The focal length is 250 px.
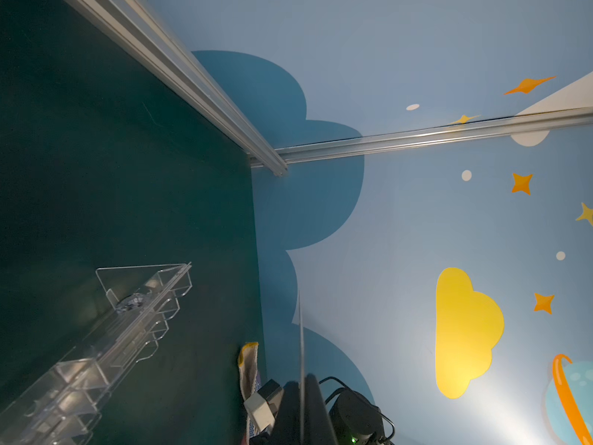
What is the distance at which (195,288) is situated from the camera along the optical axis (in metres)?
0.40

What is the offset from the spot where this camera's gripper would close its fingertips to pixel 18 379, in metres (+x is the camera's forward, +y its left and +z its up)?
(0.083, 0.203, -0.046)

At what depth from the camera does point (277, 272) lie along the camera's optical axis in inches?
30.18

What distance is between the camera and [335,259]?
0.74 metres

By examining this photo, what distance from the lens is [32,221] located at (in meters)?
0.20

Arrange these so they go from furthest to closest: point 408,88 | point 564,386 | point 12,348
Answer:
1. point 564,386
2. point 408,88
3. point 12,348

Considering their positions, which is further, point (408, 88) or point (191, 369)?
point (408, 88)

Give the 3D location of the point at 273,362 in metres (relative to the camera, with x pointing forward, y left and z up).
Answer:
(0.765, 0.074, -0.420)

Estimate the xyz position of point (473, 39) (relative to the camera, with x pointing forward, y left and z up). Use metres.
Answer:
(0.356, -0.238, 0.228)

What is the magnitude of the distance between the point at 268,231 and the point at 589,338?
91.8 centimetres

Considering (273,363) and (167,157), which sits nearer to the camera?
(167,157)

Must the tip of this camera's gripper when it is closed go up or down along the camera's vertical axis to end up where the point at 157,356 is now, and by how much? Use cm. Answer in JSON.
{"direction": "down", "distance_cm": 9.9}

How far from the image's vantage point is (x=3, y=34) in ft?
0.66

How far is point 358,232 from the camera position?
2.393 ft

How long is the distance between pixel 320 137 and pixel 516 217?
0.56m

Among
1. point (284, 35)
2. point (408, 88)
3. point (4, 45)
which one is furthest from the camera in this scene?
point (408, 88)

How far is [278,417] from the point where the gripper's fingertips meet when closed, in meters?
0.02

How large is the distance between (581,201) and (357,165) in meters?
0.57

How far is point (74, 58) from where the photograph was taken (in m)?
0.25

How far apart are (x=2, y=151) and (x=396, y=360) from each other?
2.788 ft

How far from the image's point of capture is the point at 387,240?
0.72 m

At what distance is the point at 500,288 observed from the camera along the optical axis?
2.183 ft

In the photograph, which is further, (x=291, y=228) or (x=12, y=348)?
(x=291, y=228)

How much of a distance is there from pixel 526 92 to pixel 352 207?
0.42 m

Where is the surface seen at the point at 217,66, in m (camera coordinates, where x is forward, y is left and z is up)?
(0.371, 0.112, 0.202)

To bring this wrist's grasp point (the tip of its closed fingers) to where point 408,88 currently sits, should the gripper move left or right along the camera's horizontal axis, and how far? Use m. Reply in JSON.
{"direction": "right", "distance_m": 0.202}

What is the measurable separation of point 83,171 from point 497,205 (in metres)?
0.86
